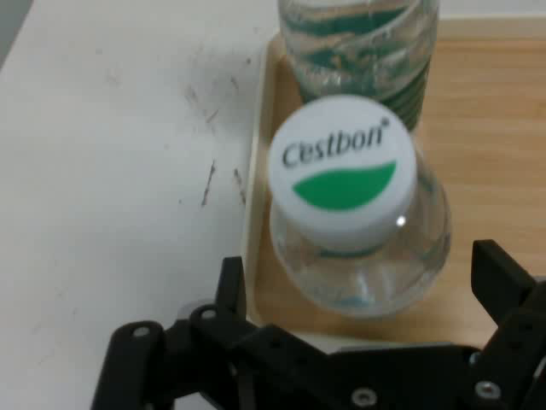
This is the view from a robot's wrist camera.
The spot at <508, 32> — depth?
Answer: 12.2in
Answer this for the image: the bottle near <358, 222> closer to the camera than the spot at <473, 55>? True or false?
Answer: True
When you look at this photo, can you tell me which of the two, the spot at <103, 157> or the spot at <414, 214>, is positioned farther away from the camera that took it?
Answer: The spot at <103, 157>
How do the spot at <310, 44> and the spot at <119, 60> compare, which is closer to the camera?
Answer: The spot at <310, 44>
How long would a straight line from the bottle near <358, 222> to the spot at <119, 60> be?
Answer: 11.7in
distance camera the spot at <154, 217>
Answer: 12.6in
